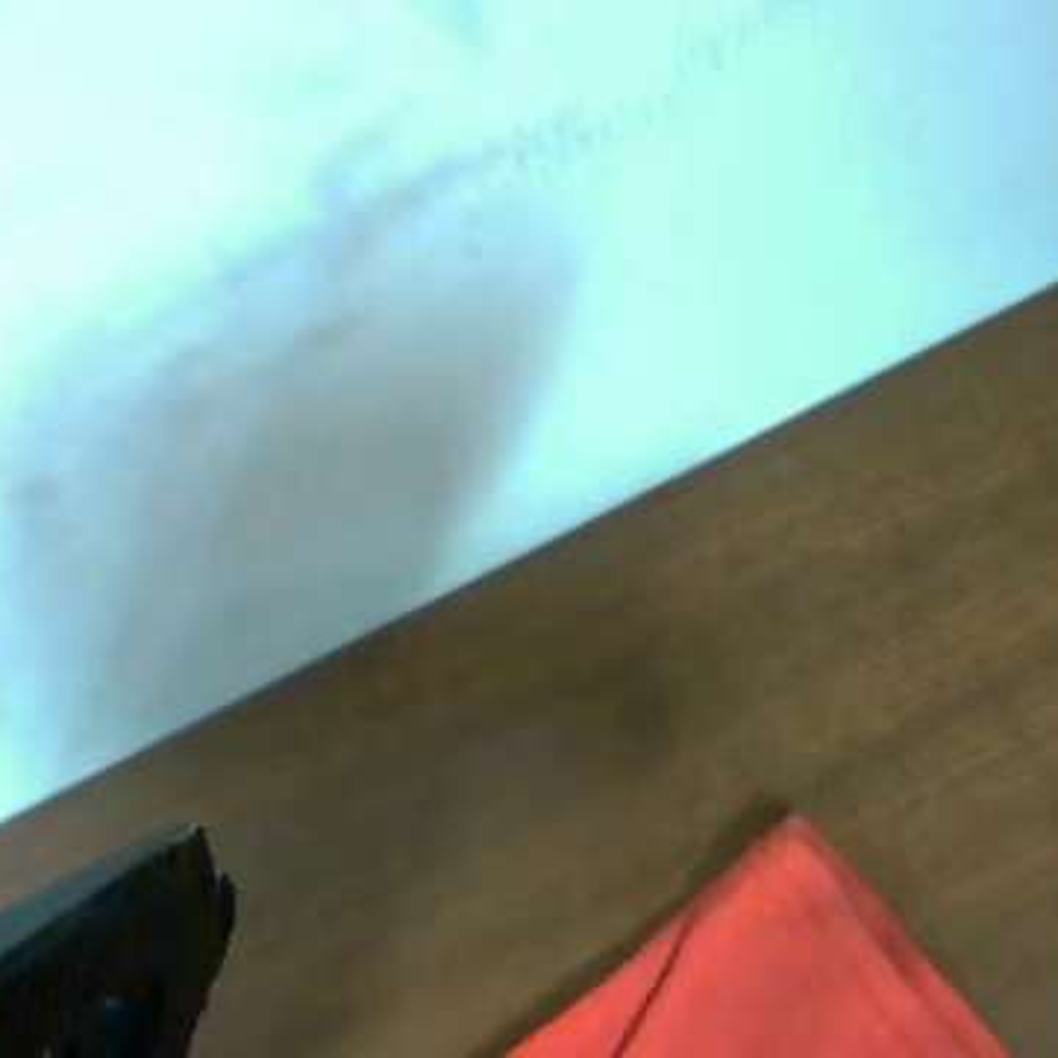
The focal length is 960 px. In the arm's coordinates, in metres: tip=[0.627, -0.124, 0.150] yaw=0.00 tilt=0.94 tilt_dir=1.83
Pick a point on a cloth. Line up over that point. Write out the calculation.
Cloth: at (783, 971)
Where the gripper would land: (872, 951)
Gap right in the picture ~ -0.021 m
Gap up in the picture ~ -0.004 m
Picture right, in the arm's axes = (cos(yaw), sin(yaw)) = (cos(0.00), sin(0.00)) = (1.000, 0.000)
Picture up, in the arm's axes = (-sin(yaw), cos(yaw)) = (0.000, 1.000)
Move = gap right * picture right + gap up * picture up = -0.021 * (1.000, 0.000) + (-0.004) * (0.000, 1.000) = (-0.021, -0.004) m
Target = tip + move = (0.627, -0.124) + (-0.021, -0.004) = (0.606, -0.128) m
Distance to move = sqrt((-0.021)**2 + (-0.004)**2) = 0.021 m
Lined up before moving (within 0.02 m)? 0.021 >= 0.02, so no
